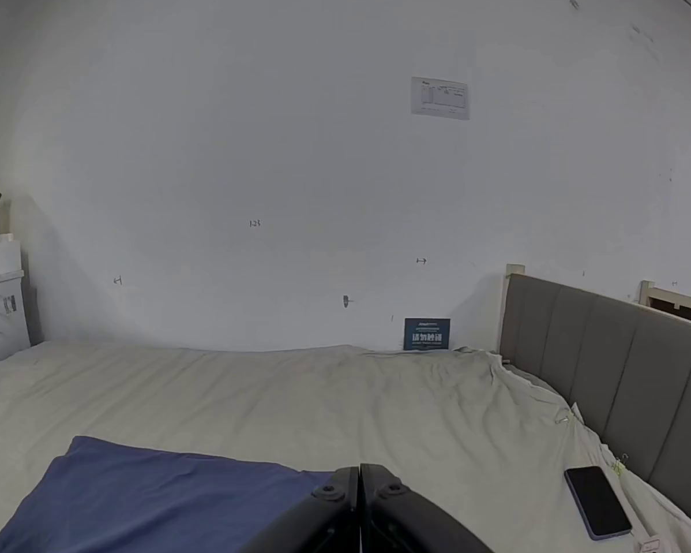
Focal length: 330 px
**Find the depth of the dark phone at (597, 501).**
0.33 metres

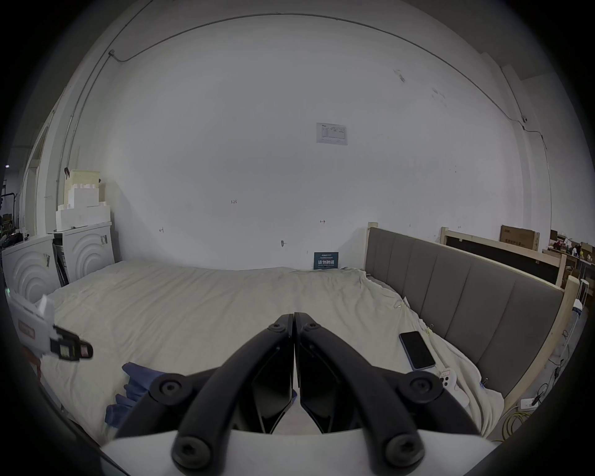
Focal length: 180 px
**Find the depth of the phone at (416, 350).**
0.39 metres

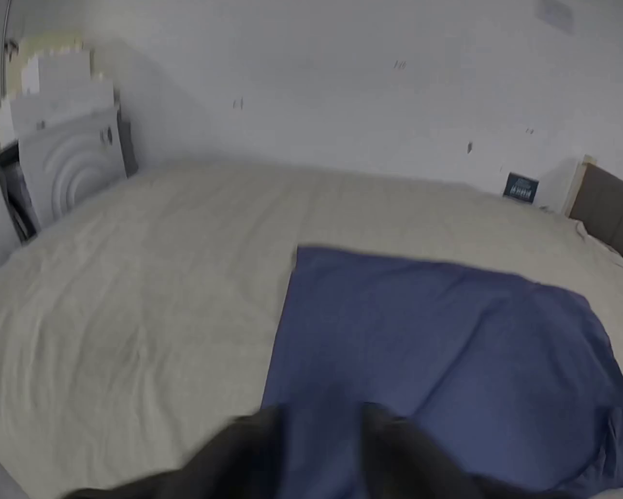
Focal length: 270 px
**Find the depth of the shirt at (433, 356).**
0.32 metres

